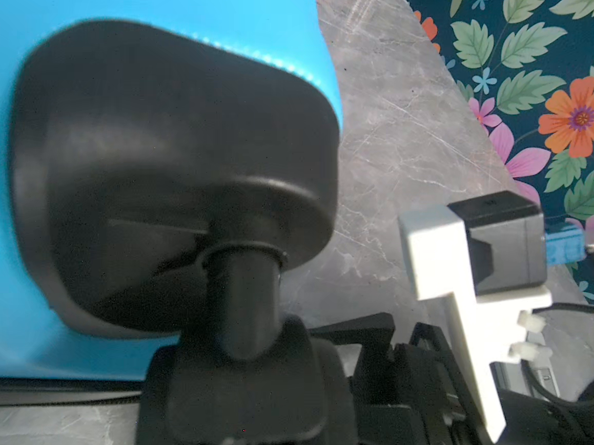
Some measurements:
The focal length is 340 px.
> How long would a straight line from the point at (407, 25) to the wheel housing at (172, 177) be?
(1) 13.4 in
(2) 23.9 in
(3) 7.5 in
(2)
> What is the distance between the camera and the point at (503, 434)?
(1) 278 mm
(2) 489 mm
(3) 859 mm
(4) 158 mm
(4)
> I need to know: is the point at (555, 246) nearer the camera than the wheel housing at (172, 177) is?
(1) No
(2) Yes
(1)
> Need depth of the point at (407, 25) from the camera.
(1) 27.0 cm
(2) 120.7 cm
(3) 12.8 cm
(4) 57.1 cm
(4)
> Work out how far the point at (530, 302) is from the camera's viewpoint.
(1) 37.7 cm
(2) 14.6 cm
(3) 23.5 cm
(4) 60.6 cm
(2)
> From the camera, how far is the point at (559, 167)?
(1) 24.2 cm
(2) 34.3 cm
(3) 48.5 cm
(3)
